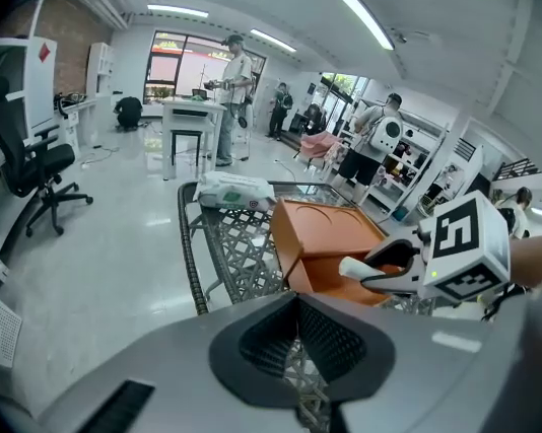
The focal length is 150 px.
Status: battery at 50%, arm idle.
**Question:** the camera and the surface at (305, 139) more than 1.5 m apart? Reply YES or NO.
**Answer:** YES

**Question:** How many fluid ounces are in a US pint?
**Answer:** There are 16 US fluid ounces in a US pint.

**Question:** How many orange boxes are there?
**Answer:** Just one.

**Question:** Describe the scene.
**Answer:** A gripper faces a dark woven table in a bright, white-walled room with a shiny floor. An open orange box and a white-and-green packet are on the table, and a hand-held device with black-and-white markers is beside them. Several people are further back among desks and shelves.

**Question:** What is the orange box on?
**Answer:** The orange box is on the dark woven table.

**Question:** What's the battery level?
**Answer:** 50%

